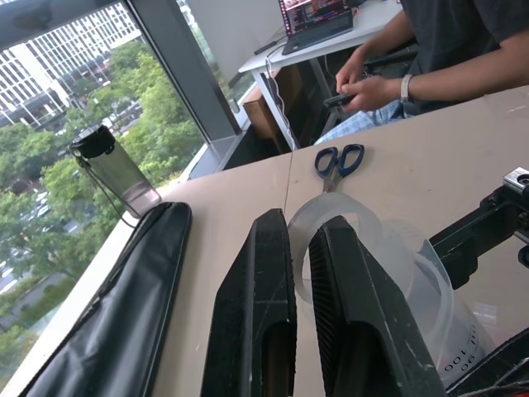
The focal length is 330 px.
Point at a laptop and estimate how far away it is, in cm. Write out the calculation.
Location: (312, 21)
Edges: (285, 27), (352, 21)
Size in pixels = sqrt((352 - 285)^2 + (27 - 21)^2) = 67 px
True size ≈ 20.0 cm
Distance from the camera = focal length * true size / size in pixels = 330 * 20.0 / 67 = 98.5 cm
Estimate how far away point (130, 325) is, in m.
0.36
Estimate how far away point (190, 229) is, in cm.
49.8
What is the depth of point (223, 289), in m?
0.07
